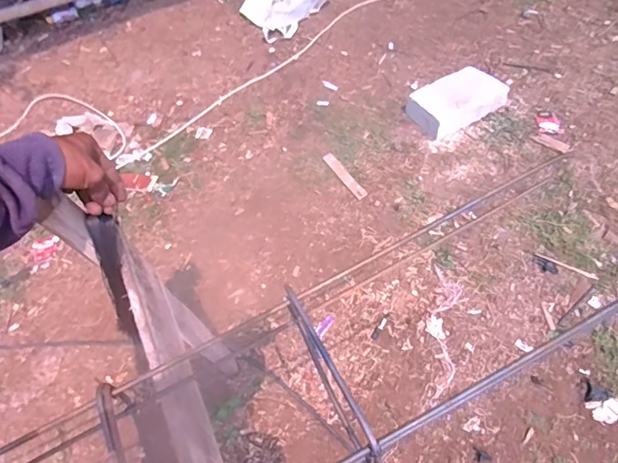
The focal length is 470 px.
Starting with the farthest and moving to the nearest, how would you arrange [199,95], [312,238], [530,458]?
[199,95], [312,238], [530,458]

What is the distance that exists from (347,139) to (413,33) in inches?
29.80

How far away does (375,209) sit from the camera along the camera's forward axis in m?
1.679

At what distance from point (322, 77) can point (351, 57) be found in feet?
0.621

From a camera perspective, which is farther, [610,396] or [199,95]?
[199,95]

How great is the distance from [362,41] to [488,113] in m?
0.742

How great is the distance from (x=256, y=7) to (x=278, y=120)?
74.4 centimetres

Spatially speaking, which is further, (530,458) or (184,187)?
(184,187)

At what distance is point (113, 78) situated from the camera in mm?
2270

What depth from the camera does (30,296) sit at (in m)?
1.639

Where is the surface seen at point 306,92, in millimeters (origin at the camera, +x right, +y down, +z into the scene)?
(-10, -614, 2076)

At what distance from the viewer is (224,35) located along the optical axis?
2309 mm

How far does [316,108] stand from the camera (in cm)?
201.9

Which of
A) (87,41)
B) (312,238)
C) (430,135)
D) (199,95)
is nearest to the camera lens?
(312,238)

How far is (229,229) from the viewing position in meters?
1.695

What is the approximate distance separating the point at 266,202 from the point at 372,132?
20.53 inches

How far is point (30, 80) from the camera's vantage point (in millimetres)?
2307

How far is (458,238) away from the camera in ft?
5.227

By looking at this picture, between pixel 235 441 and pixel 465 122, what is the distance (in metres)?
1.413

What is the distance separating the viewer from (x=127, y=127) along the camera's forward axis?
207.0cm

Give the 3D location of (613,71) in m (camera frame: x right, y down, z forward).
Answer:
(1.282, -0.676, 1.969)

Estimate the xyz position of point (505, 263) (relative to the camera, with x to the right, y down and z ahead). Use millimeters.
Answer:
(642, 106, 1527)

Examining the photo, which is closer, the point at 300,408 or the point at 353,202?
the point at 300,408
